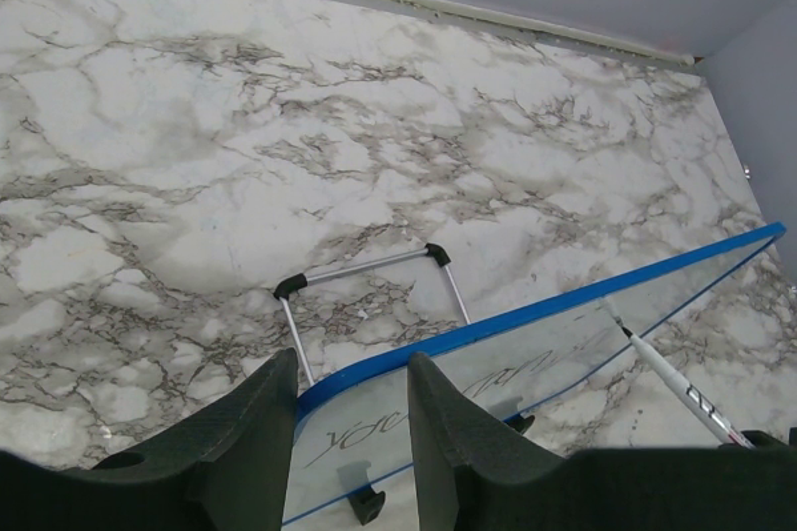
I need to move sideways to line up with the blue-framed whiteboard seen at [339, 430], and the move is 0.6 cm to the left.
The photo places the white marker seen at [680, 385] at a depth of 27.6 cm.
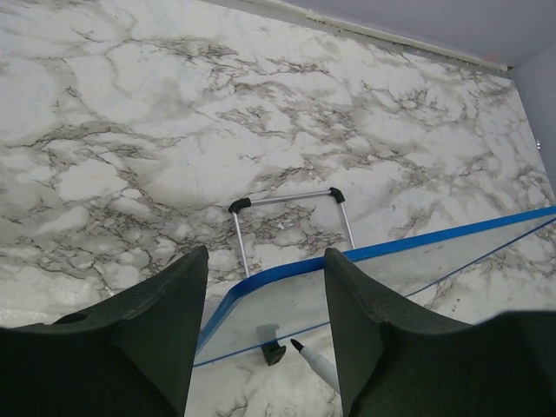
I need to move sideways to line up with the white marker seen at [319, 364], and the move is 2.5 cm to the right.
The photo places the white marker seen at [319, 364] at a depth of 15.8 cm.
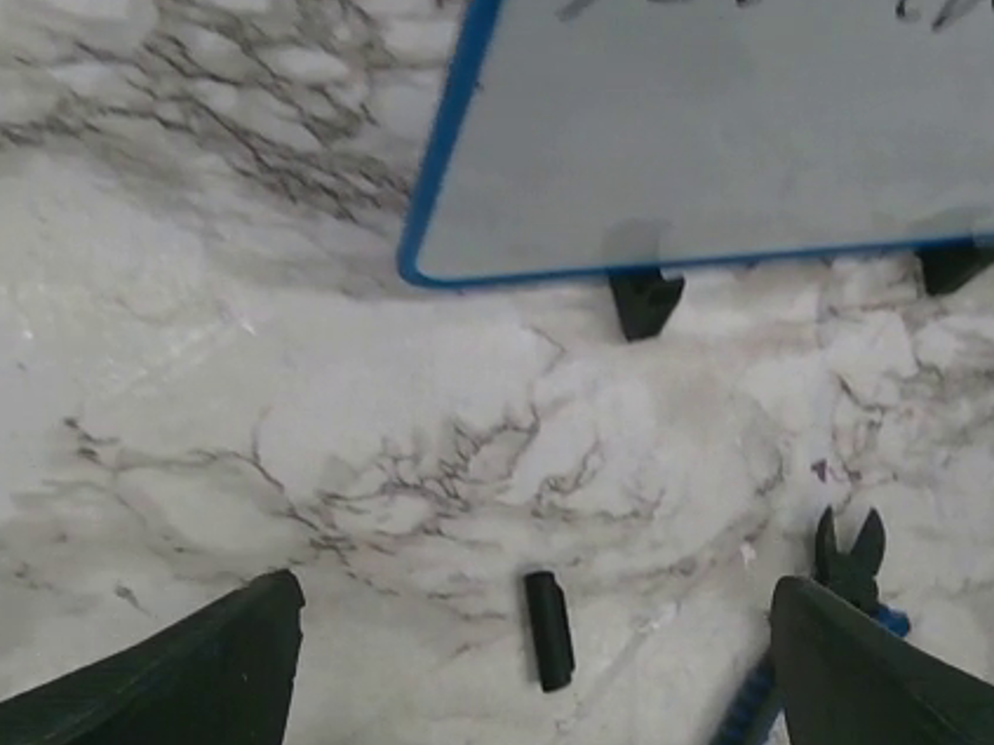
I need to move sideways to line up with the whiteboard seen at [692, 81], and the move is 3.3 cm to the right.
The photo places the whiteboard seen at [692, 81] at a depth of 21.1 cm.
